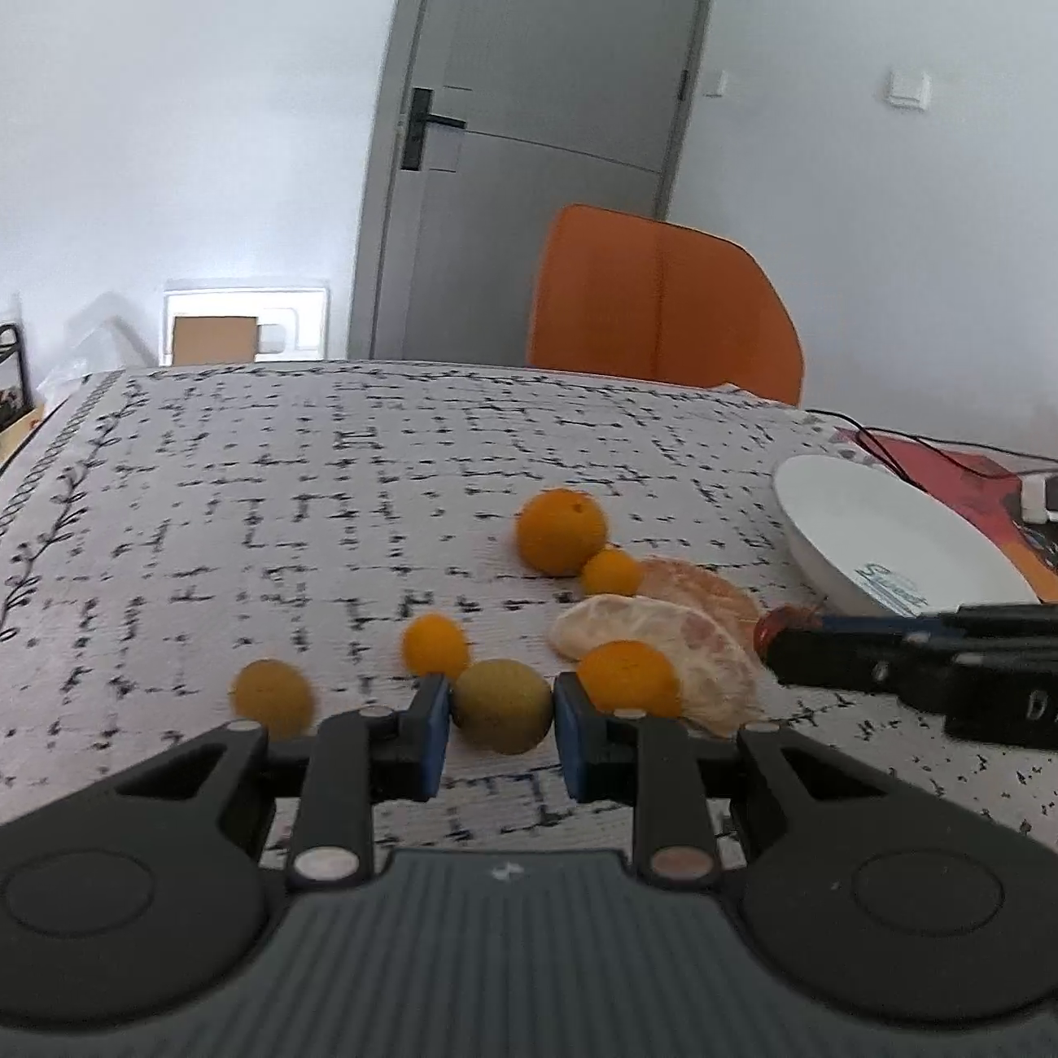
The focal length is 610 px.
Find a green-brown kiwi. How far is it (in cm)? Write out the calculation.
Pixel: (501, 705)
Opposite edges: (502, 659), (502, 754)
Apparent span = 754 - 659 = 95 px
Physical span ~ 2.4 cm
Distance from the camera = focal length * physical span / apparent span = 610 * 2.4 / 95 = 15.4 cm
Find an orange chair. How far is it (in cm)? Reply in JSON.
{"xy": [662, 306], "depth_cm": 82.2}
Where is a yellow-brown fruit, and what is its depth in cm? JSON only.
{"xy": [272, 692], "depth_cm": 17.3}
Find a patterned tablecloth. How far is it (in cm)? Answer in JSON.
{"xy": [268, 522], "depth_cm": 26.9}
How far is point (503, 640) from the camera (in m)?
0.238
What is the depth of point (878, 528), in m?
0.364
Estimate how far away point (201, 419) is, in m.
0.349
